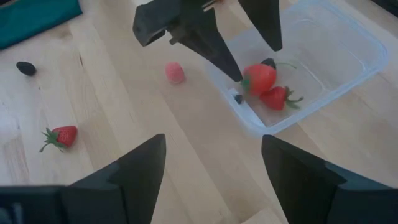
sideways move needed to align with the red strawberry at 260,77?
Around 0.075 m to the right.
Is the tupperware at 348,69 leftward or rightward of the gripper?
Looks like right.
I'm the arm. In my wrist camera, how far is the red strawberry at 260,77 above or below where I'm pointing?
Offset is 0.003 m up.
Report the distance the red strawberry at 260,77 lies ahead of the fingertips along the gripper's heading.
Approx. 0.180 m.
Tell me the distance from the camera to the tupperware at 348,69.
I'd estimate 0.263 m.
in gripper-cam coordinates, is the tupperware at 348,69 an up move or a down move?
The gripper should go up.
